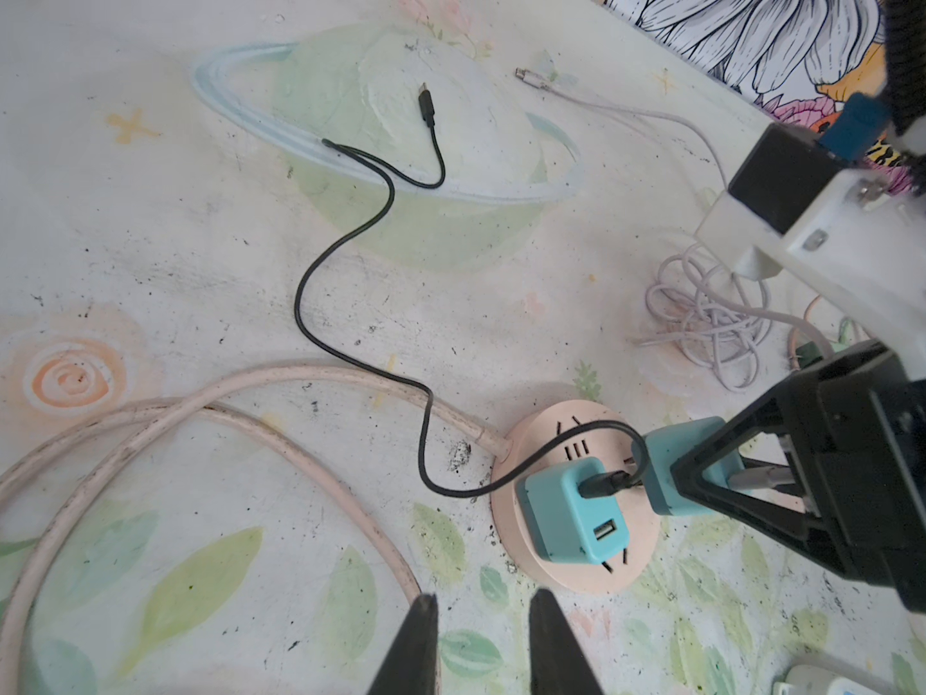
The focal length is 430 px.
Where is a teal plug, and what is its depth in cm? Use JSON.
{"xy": [576, 526], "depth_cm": 19.9}
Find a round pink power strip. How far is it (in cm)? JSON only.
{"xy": [585, 577], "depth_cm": 22.8}
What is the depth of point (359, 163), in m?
0.283
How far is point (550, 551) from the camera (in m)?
0.217
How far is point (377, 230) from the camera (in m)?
0.274
